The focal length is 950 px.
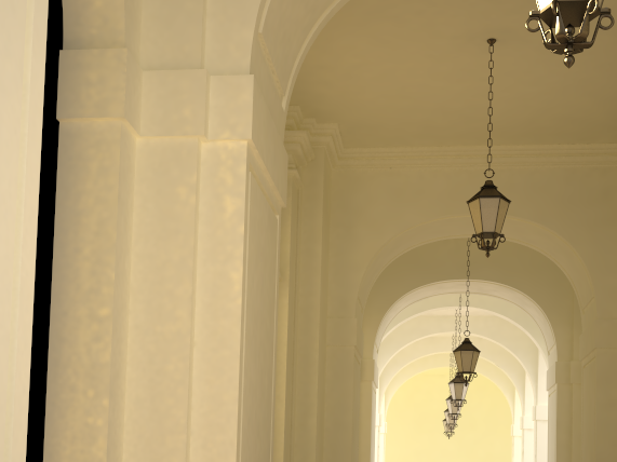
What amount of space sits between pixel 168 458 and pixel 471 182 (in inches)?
393

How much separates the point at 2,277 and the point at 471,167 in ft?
41.7

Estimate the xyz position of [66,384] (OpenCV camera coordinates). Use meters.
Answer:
(-1.46, 0.91, 5.63)

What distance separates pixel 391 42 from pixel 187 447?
7129 mm

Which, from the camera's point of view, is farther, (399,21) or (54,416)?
(399,21)

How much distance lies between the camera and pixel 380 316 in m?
19.1

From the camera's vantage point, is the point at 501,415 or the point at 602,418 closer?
the point at 602,418

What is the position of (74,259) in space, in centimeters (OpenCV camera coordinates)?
(-142, 18, 583)

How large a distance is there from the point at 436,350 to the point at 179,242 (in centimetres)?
2626

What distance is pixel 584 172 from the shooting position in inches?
579

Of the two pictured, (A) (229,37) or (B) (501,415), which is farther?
(B) (501,415)

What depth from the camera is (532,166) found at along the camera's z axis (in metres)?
14.8

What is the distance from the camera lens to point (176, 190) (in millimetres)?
6185

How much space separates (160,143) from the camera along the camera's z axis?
247 inches

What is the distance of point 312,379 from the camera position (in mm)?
13376

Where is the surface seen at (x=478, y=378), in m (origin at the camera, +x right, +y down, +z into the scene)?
(7.29, 6.24, 40.22)

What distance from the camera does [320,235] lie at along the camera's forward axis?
13.9 metres

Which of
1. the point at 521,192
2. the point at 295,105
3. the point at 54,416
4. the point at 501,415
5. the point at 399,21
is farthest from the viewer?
the point at 501,415

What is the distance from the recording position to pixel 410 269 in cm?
1924

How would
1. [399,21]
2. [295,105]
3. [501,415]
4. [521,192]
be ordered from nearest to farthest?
[399,21] → [295,105] → [521,192] → [501,415]

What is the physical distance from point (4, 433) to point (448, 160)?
12.7 meters

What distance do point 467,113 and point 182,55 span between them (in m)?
7.86

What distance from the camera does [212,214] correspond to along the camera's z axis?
6.22 meters
